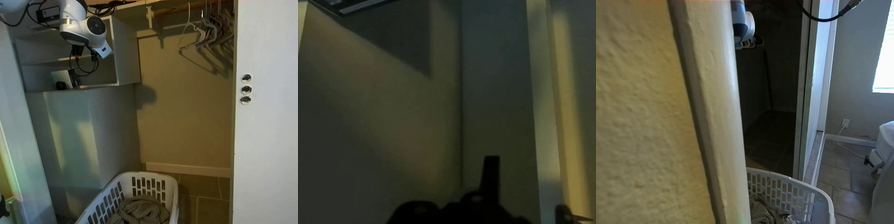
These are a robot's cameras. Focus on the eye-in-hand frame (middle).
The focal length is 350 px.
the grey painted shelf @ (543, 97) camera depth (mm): 207
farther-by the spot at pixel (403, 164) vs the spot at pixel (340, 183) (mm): 108
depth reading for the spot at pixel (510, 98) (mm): 623
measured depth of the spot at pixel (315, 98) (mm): 291
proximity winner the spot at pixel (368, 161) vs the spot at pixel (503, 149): spot at pixel (368, 161)
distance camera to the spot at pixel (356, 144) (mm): 334
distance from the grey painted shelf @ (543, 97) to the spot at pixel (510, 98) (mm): 420
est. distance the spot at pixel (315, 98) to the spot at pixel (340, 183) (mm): 72
